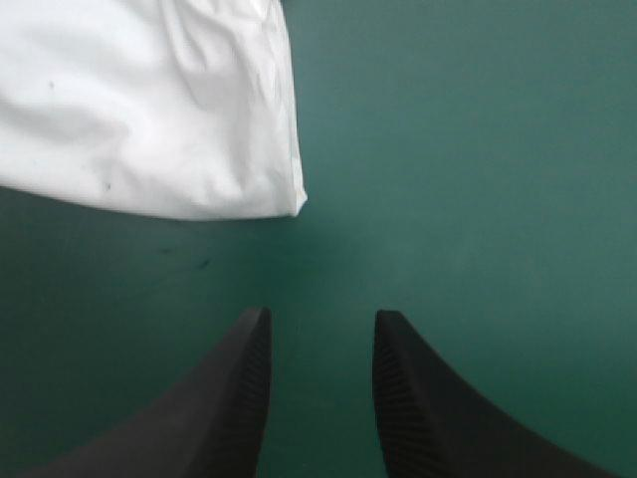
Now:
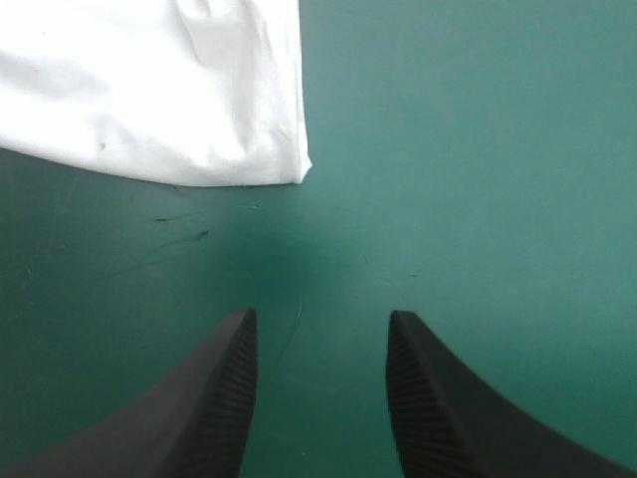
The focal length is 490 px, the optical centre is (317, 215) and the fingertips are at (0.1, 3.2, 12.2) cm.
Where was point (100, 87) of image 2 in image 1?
[105, 132]
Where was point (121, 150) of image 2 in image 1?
[127, 190]
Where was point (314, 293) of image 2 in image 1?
[311, 315]
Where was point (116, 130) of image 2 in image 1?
[121, 173]
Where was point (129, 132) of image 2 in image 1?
[134, 175]
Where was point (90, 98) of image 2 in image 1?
[95, 142]
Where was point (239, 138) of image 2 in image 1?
[237, 178]
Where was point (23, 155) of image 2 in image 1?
[32, 196]
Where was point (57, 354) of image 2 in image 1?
[72, 372]
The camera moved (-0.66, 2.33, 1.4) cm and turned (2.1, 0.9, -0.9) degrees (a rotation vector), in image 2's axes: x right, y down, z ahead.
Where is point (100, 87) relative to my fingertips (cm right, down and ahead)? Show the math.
In image 1: (105, 132)
Lens distortion: small
Without the rotation = (105, 132) rotated by (-2.1, -0.9, 0.9) degrees = (98, 146)
Shift in y = 146 - 87 = 59 px
Pixels from centre = 146 - 215 = -69 px
Depth = (focal length * move down - pixels from centre * move ahead) / shift = (490 * 2.33 - (-69) * 1.4) / 59 = (1141.7 - (-96.6)) / 59 = 1238.3 / 59 = 21.0 cm
Right of the camera = (x - centre x) * depth / focal length = (100 - 317) * 21.0 / 490 = -9.3 cm
Down from the camera = (y - centre y) * depth / focal length = (87 - 215) * 21.0 / 490 = -5.5 cm
Offset = (right, down, depth) - fingertips = (-9.3, -5.5, 21.0) - (0.1, 3.2, 12.2) = (-9.4, -8.7, 8.8) cm
Between the fingers? no
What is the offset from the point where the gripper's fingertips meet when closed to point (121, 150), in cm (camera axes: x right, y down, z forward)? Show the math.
In image 1: (127, 190)
Lens distortion: small
Without the rotation = (127, 190) rotated by (-2.1, -0.9, 0.9) degrees = (119, 205)
Shift in y = 205 - 150 = 55 px
Pixels from centre = 205 - 215 = -10 px
Depth = (focal length * move down - pixels from centre * move ahead) / shift = (490 * 2.33 - (-10) * 1.4) / 55 = (1141.7 - (-14)) / 55 = 1155.7 / 55 = 21.0 cm
Right of the camera = (x - centre x) * depth / focal length = (121 - 317) * 21.0 / 490 = -8.4 cm
Down from the camera = (y - centre y) * depth / focal length = (150 - 215) * 21.0 / 490 = -2.8 cm
Offset = (right, down, depth) - fingertips = (-8.4, -2.8, 21.0) - (0.1, 3.2, 12.2) = (-8.5, -6.0, 8.8) cm
Between the fingers? no
